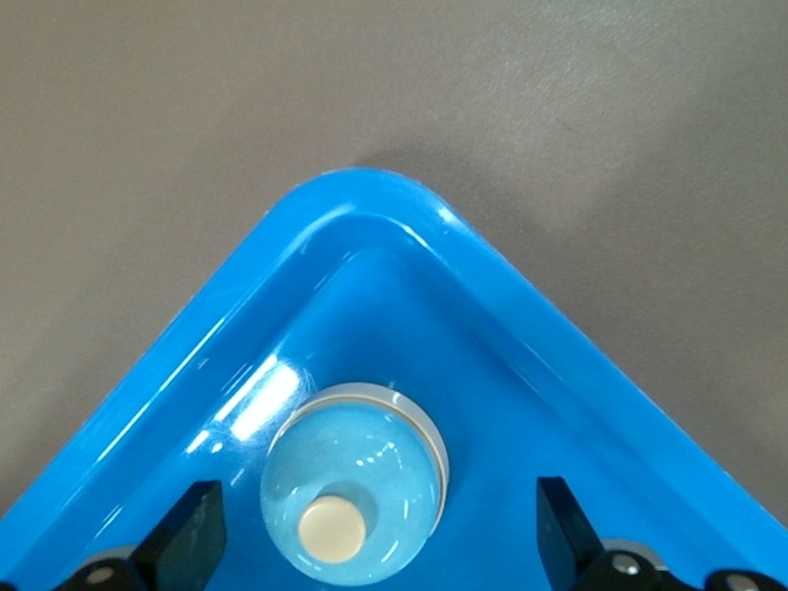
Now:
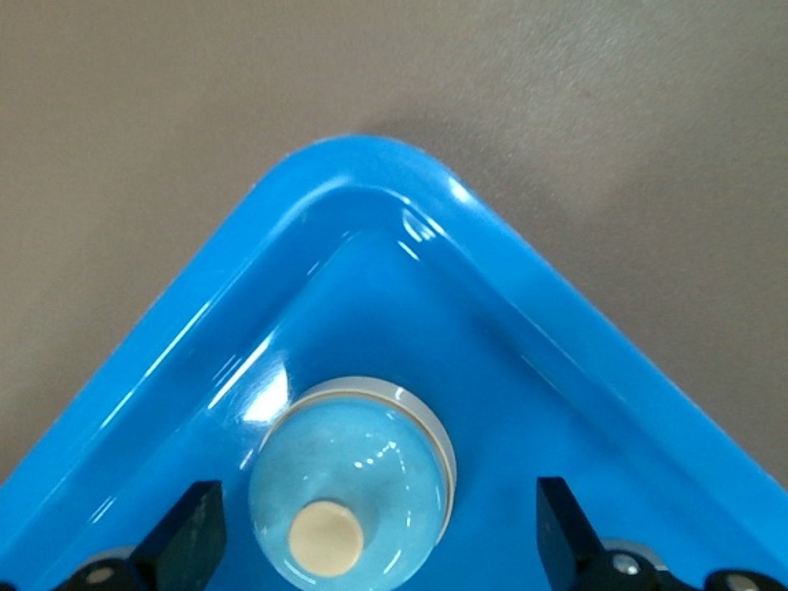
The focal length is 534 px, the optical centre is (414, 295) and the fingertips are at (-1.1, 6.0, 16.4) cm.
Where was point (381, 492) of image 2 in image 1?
[381, 487]
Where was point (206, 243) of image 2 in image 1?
[224, 264]
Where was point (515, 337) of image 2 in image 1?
[502, 349]
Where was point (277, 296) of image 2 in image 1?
[286, 309]
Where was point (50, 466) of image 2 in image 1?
[76, 468]
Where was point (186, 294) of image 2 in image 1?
[205, 309]
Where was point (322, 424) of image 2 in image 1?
[327, 426]
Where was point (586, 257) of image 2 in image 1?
[567, 275]
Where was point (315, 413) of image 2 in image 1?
[321, 416]
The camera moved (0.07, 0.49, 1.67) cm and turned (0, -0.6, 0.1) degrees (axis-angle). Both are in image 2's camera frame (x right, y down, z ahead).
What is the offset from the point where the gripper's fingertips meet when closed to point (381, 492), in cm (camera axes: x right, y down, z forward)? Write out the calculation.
In image 1: (381, 487)
Lens distortion: small
With the camera's turn undone = (381, 487) rotated by (0, 0.6, -0.1) degrees = (387, 487)
Disparity in x = 387 − 381 = 6 px, too small to triangulate
Estimated depth ≈ 14.4 cm
Right of the camera = (x − centre x) × depth ÷ focal length = (381 − 414) × 14.4 ÷ 534 = -0.9 cm
Down from the camera = (y − centre y) × depth ÷ focal length = (492 − 295) × 14.4 ÷ 534 = 5.3 cm
Offset = (right, down, depth) − fingertips = (-0.9, 5.3, 14.4) − (-1.1, 6.0, 16.4) = (0.2, -0.7, -2.0) cm
Is that point where the fingertips would close? yes
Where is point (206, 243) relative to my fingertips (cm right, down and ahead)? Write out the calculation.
In image 1: (224, 264)
Lens distortion: small
With the camera's turn undone = (224, 264) rotated by (0, 0.6, -0.1) degrees = (230, 264)
Disparity in x = 230 − 206 = 24 px
Pixels from centre = 230 − 414 = -184 px
Depth = (focal length × move right − pixels from centre × move ahead) ÷ disparity = (534 × 0.07 − (-184) × 1.67) ÷ 24 = (37.38 − (-307.28)) ÷ 24 = 344.66 ÷ 24 = 14.4 cm
Right of the camera = (x − centre x) × depth ÷ focal length = (206 − 414) × 14.4 ÷ 534 = -5.6 cm
Down from the camera = (y − centre y) × depth ÷ focal length = (243 − 295) × 14.4 ÷ 534 = -1.4 cm
Offset = (right, down, depth) − fingertips = (-5.6, -1.4, 14.4) − (-1.1, 6.0, 16.4) = (-4.5, -7.4, -2.0) cm
Is that point where the fingertips would close? no
